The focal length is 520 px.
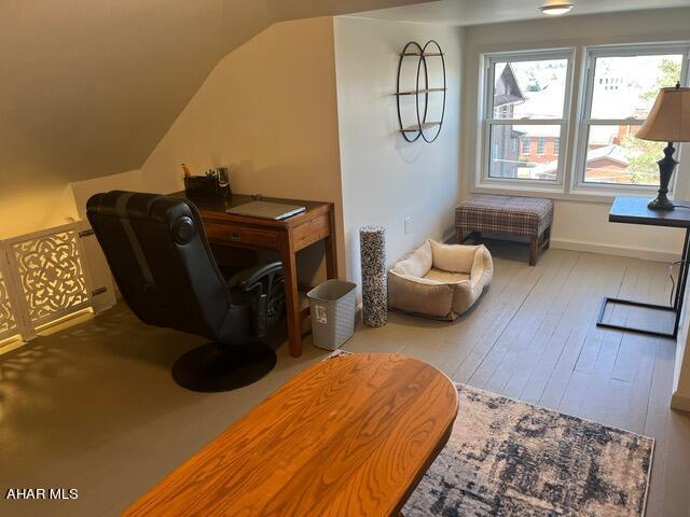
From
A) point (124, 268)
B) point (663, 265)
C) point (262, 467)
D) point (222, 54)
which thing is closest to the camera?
point (262, 467)

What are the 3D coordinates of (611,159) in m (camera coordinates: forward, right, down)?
(4.31, 2.19, -0.81)

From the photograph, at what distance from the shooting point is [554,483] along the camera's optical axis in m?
1.95

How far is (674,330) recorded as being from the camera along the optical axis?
3016 millimetres

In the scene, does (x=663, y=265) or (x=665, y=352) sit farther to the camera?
(x=663, y=265)

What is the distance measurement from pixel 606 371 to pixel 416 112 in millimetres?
2129

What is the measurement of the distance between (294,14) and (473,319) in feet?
6.81

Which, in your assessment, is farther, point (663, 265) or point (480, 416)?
point (663, 265)

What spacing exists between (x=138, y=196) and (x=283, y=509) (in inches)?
55.8

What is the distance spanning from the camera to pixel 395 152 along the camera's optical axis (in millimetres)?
3572

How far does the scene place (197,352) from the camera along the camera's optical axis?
9.94 ft

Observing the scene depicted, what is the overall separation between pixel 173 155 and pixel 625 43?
3425 millimetres

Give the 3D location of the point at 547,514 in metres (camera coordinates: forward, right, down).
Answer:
(1.81, 0.70, 0.88)

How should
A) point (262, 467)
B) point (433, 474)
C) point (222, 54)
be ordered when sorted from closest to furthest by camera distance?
point (262, 467)
point (433, 474)
point (222, 54)

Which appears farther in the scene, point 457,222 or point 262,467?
point 457,222

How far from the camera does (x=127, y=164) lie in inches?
147

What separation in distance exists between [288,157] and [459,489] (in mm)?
2086

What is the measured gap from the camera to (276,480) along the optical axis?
4.54 ft

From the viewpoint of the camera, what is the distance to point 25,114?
260cm

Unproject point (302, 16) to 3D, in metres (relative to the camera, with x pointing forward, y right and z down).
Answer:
(2.84, -0.23, -1.31)

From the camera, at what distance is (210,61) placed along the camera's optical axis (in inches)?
125

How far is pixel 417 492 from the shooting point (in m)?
1.92

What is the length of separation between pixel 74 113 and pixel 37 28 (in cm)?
75
